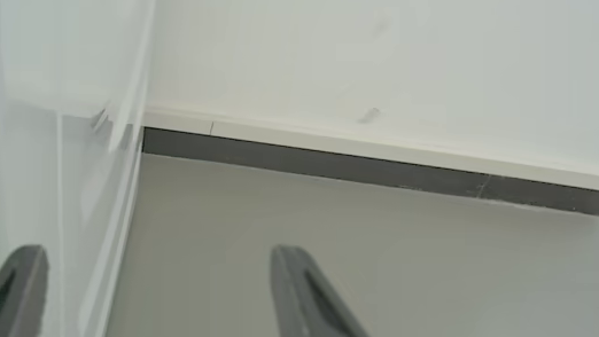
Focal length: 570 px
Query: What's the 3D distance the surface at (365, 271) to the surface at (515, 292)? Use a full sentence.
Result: The vector from the surface at (365, 271) to the surface at (515, 292) has a length of 18.5 cm.
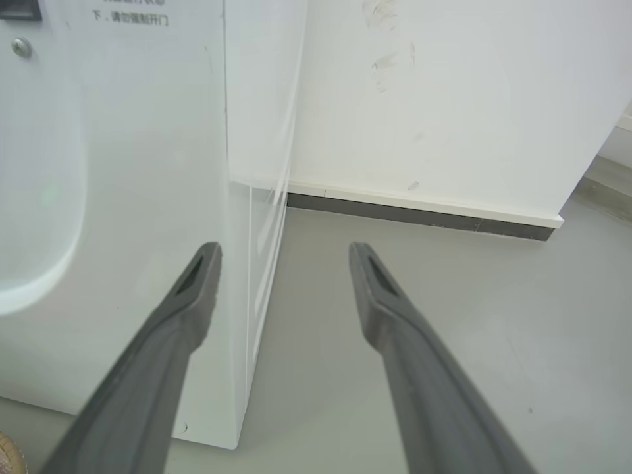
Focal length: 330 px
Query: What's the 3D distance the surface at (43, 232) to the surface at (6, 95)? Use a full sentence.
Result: The vector from the surface at (43, 232) to the surface at (6, 95) has a length of 9.6 cm.
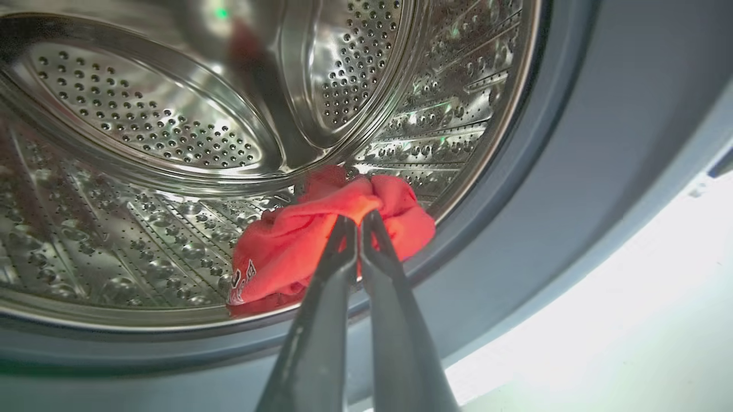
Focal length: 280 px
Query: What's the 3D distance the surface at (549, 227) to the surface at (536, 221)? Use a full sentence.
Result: The vector from the surface at (549, 227) to the surface at (536, 221) has a length of 0.9 cm.
